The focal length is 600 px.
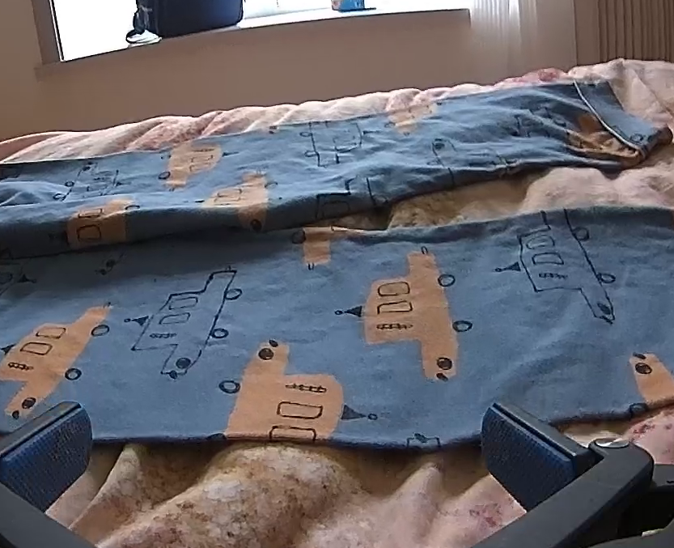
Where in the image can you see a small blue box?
[349, 2]

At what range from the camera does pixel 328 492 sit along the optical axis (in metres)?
0.166

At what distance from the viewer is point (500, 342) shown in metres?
0.223

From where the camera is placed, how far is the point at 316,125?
0.481 meters

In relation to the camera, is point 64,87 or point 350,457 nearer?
point 350,457

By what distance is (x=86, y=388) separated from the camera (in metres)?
0.214

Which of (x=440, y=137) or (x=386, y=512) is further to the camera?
(x=440, y=137)

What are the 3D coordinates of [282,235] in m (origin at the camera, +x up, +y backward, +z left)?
(0.021, -0.321, 0.029)

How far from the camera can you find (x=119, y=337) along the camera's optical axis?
243mm

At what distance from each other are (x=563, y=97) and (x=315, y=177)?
23.4cm

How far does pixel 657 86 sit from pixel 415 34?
1.284 metres

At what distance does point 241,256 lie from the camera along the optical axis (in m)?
0.304

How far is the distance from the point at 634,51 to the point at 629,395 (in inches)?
65.71

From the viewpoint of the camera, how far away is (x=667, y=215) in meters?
0.294

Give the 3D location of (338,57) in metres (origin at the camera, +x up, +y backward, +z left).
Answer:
(0.623, -1.675, -0.011)

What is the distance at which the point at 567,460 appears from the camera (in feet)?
0.315

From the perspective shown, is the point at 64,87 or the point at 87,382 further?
the point at 64,87

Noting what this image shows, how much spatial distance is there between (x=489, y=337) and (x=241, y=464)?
10.6cm
